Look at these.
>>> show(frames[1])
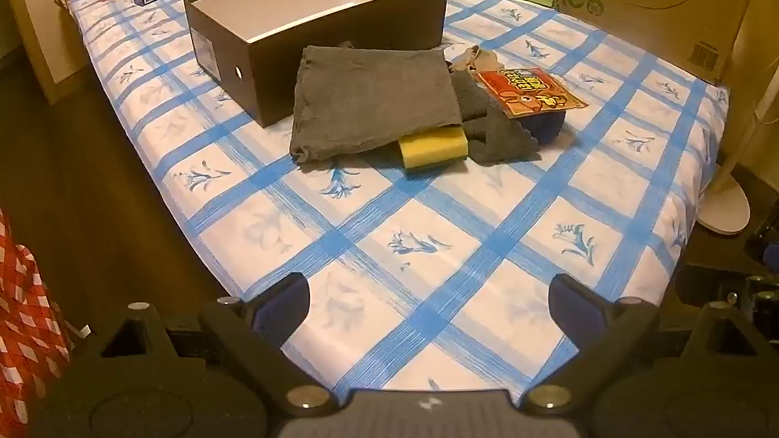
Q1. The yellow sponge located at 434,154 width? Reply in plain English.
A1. About 1.6 in across.

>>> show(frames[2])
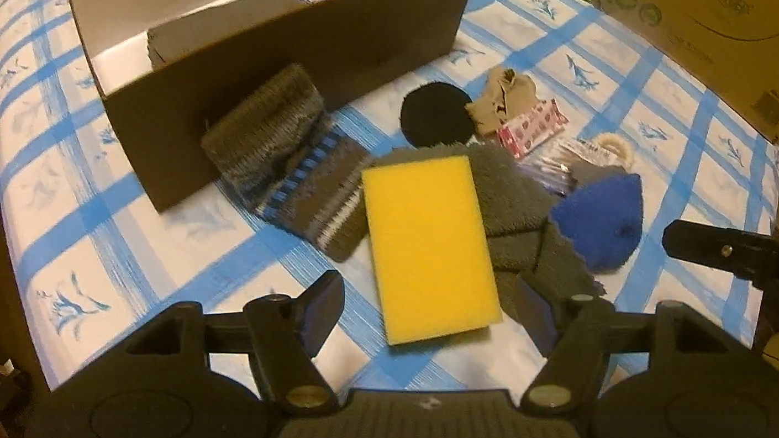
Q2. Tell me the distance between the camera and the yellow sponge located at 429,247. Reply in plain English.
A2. Around 9.5 in.

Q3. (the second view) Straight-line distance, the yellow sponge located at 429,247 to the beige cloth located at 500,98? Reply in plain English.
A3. Looks like 7.8 in.

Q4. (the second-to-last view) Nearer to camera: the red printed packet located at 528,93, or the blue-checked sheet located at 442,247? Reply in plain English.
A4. The blue-checked sheet is closer to the camera.

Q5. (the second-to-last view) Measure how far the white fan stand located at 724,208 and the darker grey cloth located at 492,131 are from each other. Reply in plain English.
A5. It's about 41.9 in.

